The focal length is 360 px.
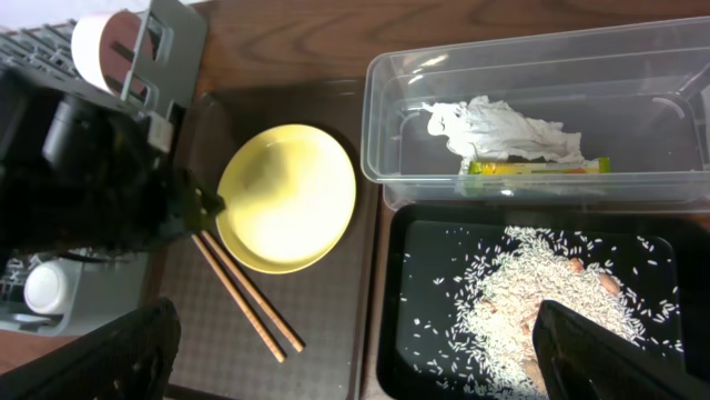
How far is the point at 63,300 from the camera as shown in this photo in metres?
0.38

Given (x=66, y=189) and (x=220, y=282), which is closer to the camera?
(x=66, y=189)

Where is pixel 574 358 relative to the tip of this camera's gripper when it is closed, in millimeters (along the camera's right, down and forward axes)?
(47, -1, -20)

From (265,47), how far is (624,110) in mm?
458

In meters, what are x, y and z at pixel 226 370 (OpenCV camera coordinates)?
(-0.144, 0.198, 0.413)

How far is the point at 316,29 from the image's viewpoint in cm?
51.1

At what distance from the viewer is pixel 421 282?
383 millimetres

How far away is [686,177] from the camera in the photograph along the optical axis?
0.27 m

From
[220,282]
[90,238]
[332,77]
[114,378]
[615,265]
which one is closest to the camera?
[114,378]

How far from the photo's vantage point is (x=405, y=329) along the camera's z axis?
375mm

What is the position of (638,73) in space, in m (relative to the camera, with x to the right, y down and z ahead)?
(0.288, -0.125, 0.358)

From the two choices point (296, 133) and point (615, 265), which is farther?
point (296, 133)

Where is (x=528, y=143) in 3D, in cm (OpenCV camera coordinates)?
(18.0, -5.6, 36.5)

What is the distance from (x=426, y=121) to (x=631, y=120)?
0.21 metres

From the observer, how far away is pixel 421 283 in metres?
0.38

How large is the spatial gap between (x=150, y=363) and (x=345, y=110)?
0.41 metres

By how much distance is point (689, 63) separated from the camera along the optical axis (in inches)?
13.40

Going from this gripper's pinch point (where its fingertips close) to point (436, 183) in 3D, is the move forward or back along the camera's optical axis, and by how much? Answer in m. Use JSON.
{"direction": "forward", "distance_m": 0.223}

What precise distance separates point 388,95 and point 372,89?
0.04 meters

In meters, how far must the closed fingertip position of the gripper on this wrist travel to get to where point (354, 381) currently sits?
0.32

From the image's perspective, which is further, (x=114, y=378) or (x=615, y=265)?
(x=615, y=265)

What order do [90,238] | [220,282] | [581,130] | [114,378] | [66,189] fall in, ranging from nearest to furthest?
1. [114,378]
2. [66,189]
3. [90,238]
4. [581,130]
5. [220,282]

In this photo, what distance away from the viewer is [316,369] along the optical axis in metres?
0.39

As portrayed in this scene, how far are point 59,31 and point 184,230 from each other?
21.15 inches

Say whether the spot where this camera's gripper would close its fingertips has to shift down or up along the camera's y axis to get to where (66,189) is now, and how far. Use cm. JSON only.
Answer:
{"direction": "up", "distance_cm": 4.1}

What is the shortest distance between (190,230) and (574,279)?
362 mm

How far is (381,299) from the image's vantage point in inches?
15.26
